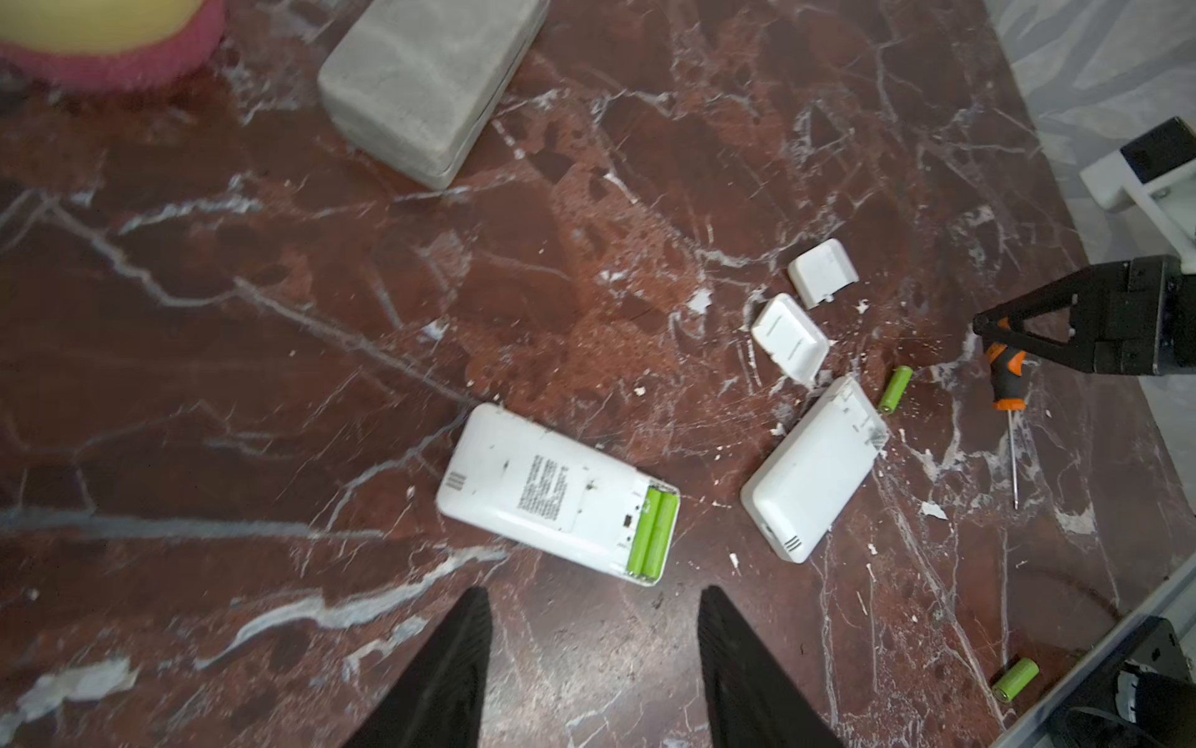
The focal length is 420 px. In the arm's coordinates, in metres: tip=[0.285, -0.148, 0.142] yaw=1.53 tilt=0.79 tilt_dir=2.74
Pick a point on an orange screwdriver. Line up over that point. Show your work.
Orange screwdriver: pixel (1006, 359)
Where the gripper would land: (503, 546)
Error right in the picture ≈ 0.390 m
Error up in the picture ≈ 0.121 m
Picture right, in the arm's axes = (cos(yaw), sin(yaw)) = (cos(1.53), sin(1.53)) = (0.041, 0.999)
Picture up, in the arm's axes = (-sin(yaw), cos(yaw)) = (-0.999, 0.041)
Move = error right × picture right + error up × picture up = 0.390 × (0.041, 0.999) + 0.121 × (-0.999, 0.041) = (-0.105, 0.395) m
Target = tip + move = (0.285, -0.148) + (-0.105, 0.395) = (0.180, 0.247) m
Distance to move = √((-0.105)² + 0.395²) = 0.409 m
Lined up to begin with (within 0.02 m)? 0.409 ≥ 0.02, so no
